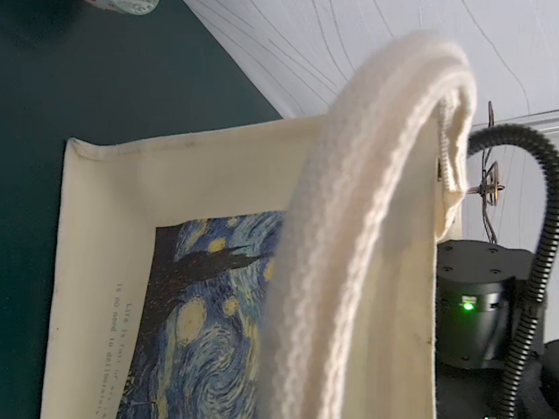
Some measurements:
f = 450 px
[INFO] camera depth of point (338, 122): 8.5 cm
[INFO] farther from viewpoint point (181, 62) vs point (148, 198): point (181, 62)
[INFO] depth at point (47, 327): 33.1 cm
